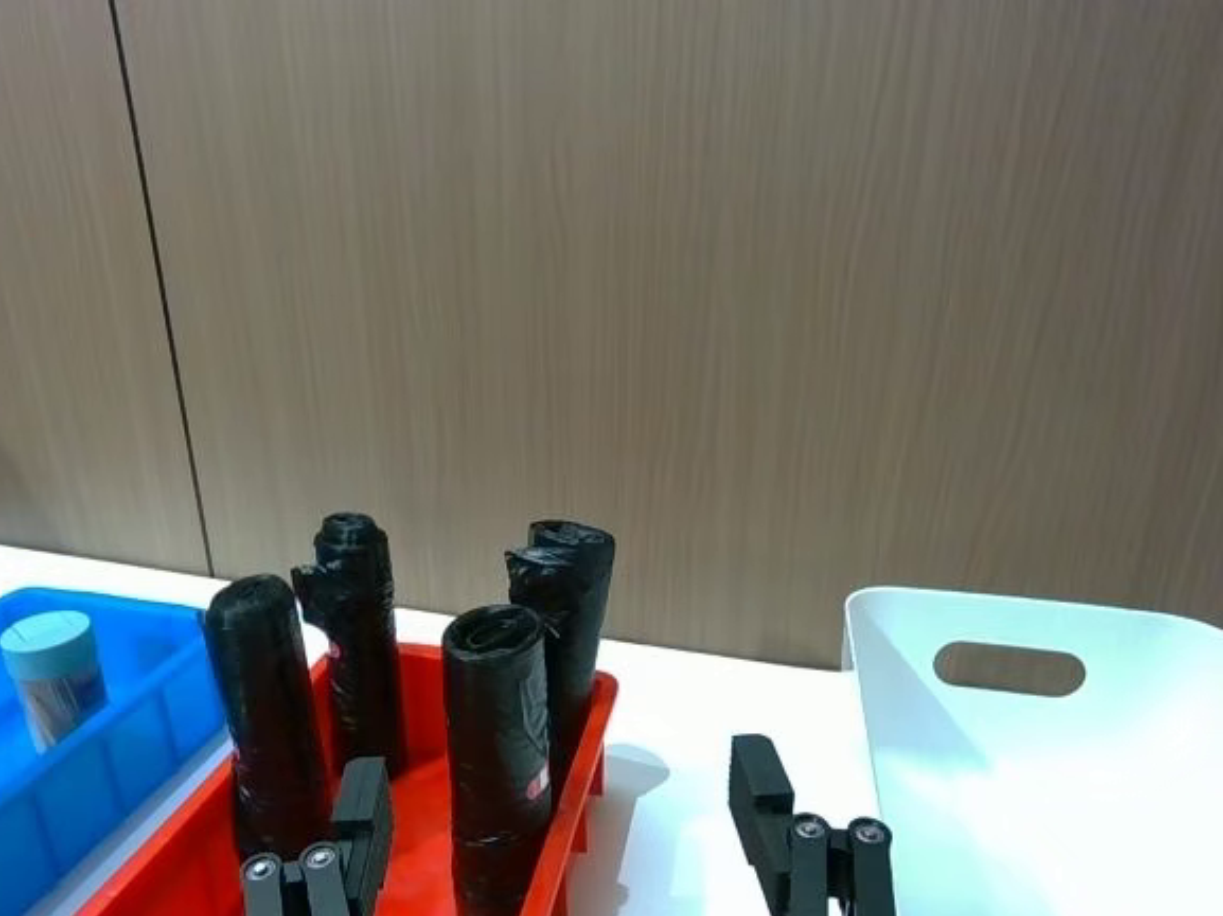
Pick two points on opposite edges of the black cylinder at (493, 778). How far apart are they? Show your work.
Actual size ≈ 4.2 cm
Endpoints: (450, 780), (547, 776)
Apparent size = √((547 - 450)² + (780 - 776)²) = 97 px
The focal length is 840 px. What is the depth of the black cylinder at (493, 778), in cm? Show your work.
Distance from the camera = focal length × actual size / apparent size = 840 × 4.2 / 97 = 36.4 cm
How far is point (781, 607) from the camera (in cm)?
61.1
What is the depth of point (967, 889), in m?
0.422
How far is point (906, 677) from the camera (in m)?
0.488
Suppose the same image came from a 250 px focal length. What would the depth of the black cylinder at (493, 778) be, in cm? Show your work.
Distance from the camera = focal length × actual size / apparent size = 250 × 4.2 / 97 = 10.8 cm
